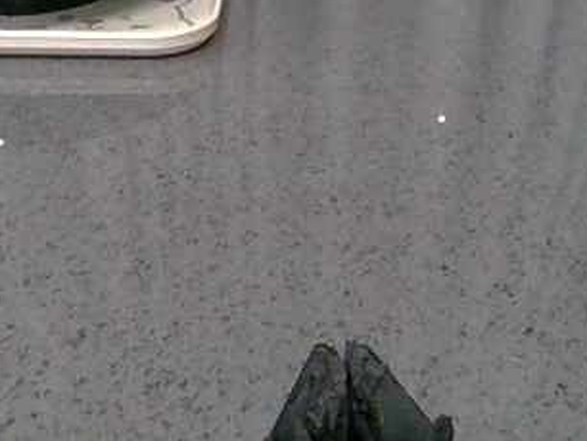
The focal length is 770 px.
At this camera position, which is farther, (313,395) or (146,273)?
(146,273)

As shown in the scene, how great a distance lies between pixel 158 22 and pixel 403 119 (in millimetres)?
161

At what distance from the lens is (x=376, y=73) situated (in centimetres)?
36.8

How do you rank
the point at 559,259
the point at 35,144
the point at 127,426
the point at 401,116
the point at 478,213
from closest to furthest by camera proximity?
1. the point at 127,426
2. the point at 559,259
3. the point at 478,213
4. the point at 35,144
5. the point at 401,116

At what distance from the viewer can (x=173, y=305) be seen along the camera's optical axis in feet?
0.72

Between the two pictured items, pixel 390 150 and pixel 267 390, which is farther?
pixel 390 150

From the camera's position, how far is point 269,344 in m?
0.21

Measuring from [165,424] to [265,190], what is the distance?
111mm

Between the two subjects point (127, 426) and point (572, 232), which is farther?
point (572, 232)

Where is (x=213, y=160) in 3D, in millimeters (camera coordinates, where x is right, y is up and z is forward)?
(-31, 23, 293)

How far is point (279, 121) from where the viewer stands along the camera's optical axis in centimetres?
32.2

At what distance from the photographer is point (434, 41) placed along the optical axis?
404 mm

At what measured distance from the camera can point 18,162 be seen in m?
0.29

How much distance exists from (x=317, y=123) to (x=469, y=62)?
0.346 ft

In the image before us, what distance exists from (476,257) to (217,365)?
0.09 meters

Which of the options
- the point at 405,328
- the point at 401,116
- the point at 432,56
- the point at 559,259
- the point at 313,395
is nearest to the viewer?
the point at 313,395

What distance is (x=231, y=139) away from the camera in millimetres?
307

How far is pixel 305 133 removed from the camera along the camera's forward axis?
0.31 metres

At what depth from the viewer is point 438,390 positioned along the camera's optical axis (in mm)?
196

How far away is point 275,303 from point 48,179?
10.8 centimetres

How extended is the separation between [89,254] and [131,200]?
0.109ft

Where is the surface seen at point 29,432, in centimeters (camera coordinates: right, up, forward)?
(-6.2, -5.0, 17.9)

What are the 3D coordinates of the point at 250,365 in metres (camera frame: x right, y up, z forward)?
(-0.011, -0.038, 0.201)
